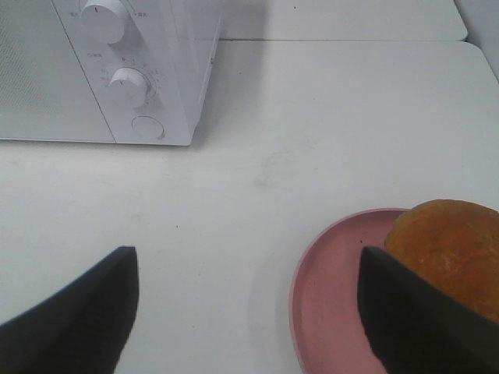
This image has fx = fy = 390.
Treating the image as a 2D array with row 0 at the bottom, is the round button located at (x=104, y=17) in a lower-numbered row than the timer knob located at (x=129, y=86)?
no
From the camera's view, which side of the gripper is the timer knob not on, right or left?
right
If each object's y is its pixel distance from the top edge of the image, which is nearer zero, the timer knob or the round button located at (x=104, y=17)?
the round button
To keep clear of the timer knob, should the operator jog the gripper to the right or left, as seen in the camera image?
right
